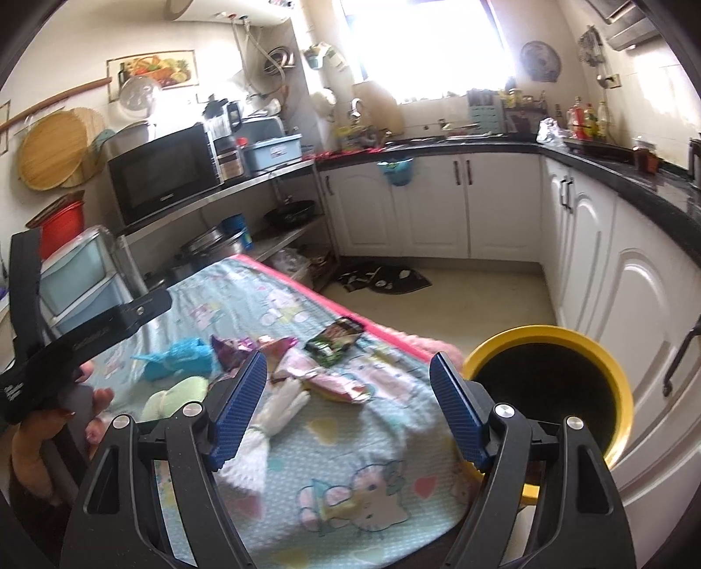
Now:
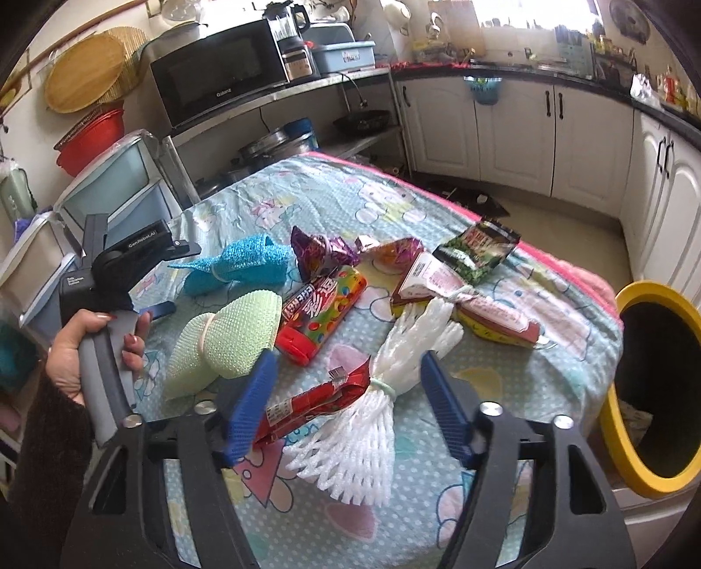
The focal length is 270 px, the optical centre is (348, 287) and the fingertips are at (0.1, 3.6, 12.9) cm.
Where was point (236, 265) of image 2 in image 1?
[179, 359]
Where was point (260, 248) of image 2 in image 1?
[194, 348]
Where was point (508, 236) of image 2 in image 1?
[357, 327]
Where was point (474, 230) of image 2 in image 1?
[334, 326]
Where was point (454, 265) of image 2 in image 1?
[317, 353]
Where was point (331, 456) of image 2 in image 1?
[233, 464]
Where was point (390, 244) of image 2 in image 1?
[277, 342]
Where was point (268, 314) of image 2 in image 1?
[198, 391]
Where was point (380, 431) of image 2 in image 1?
[258, 452]
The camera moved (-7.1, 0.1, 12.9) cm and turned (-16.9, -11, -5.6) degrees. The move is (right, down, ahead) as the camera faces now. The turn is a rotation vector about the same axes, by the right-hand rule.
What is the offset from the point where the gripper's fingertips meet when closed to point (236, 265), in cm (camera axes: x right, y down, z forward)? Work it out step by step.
Same point in image 1: (179, 359)
Lens distortion: too large to triangulate
Estimated depth ≈ 25.9 cm
Right of the camera ≈ -11.5 cm
Down from the camera ≈ -2.3 cm
Offset = (right, down, depth) - fingertips = (-11.5, -2.3, 25.9) - (0.1, 3.6, 12.9) = (-11.6, -5.9, 13.0) cm
Would the fingertips close on that exact spot? no
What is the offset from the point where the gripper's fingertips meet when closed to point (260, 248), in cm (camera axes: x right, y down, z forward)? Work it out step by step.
Same point in image 1: (194, 348)
Lens distortion: too large to triangulate
Estimated depth ≈ 26.3 cm
Right of the camera ≈ -9.0 cm
Down from the camera ≈ -4.0 cm
Offset = (right, down, depth) - fingertips = (-9.0, -4.0, 26.3) - (0.1, 3.6, 12.9) = (-9.1, -7.6, 13.4) cm
Would the fingertips close on that exact spot? no
